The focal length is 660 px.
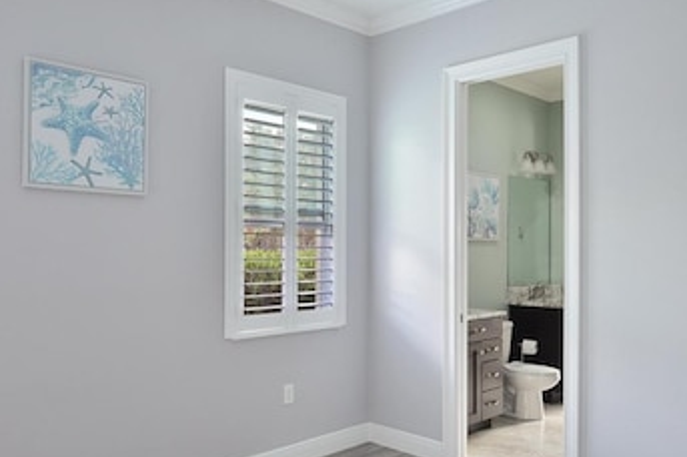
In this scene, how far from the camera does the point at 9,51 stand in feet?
9.55

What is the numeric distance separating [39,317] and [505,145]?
4.21 meters

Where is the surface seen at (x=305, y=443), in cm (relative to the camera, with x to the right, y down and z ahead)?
(-23, 135, 405)

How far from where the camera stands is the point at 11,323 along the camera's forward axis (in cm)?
288

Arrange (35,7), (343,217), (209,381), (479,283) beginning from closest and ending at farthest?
(35,7), (209,381), (343,217), (479,283)

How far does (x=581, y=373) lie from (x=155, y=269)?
2280mm

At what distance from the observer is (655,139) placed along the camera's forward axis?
314cm

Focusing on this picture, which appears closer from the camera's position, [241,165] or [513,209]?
[241,165]

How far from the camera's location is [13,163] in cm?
291

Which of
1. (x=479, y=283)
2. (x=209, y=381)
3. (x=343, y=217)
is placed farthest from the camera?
(x=479, y=283)

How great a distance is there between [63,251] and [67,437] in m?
0.86

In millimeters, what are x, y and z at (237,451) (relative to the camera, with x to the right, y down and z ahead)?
(-600, 1274, 3710)

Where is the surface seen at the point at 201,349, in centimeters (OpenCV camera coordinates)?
(-76, 66, 356)

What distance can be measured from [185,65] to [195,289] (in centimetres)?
119

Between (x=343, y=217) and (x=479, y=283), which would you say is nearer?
(x=343, y=217)

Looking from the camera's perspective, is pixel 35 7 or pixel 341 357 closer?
pixel 35 7

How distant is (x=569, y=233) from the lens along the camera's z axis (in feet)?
11.3

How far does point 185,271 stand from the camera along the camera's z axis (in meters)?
3.49

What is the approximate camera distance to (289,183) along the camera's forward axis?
3982mm

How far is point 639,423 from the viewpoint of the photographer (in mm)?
3164

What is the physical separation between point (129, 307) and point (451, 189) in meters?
2.00

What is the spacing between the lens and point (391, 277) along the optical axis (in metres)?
4.36

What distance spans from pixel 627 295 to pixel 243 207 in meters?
2.10
